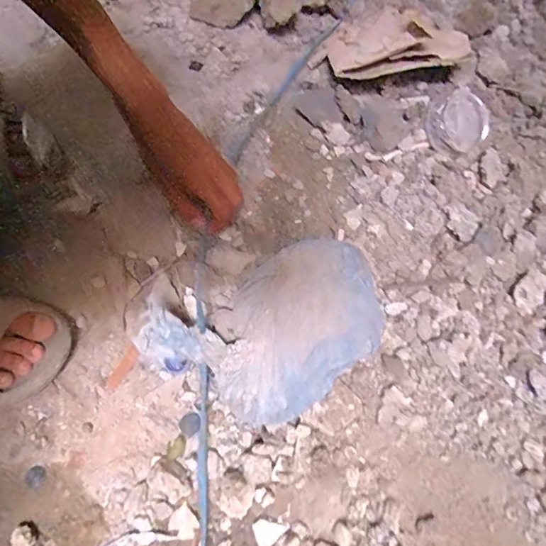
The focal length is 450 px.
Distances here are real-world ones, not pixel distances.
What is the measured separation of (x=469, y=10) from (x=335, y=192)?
1.370 ft

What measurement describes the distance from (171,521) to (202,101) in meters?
0.568

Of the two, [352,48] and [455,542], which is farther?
[352,48]

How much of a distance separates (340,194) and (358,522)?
0.388 meters

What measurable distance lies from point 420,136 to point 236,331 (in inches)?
15.07

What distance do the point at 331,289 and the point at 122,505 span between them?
32.4 centimetres

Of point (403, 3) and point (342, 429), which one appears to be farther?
point (403, 3)

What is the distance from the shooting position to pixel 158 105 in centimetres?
48.7

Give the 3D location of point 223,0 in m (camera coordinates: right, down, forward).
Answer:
(-0.079, -0.439, 0.720)

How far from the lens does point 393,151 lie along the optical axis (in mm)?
629

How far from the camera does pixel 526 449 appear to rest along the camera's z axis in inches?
18.27

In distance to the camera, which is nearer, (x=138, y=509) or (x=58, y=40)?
(x=138, y=509)

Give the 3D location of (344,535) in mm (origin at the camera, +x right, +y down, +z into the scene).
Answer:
(70, 256, 436)

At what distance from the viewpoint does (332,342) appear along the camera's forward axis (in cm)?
42.7

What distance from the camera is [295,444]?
1.541 ft

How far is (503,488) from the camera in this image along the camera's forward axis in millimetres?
457

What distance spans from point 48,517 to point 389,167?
590 mm

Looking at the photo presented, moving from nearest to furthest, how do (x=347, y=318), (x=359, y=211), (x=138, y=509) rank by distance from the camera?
(x=347, y=318)
(x=138, y=509)
(x=359, y=211)

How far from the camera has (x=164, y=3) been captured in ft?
2.514

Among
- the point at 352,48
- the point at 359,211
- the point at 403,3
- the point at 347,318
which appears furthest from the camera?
the point at 403,3

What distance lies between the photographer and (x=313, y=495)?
1.508 ft

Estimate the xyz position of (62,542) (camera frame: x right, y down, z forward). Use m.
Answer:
(-0.223, 0.285, 0.473)

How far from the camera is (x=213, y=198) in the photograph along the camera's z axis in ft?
1.675
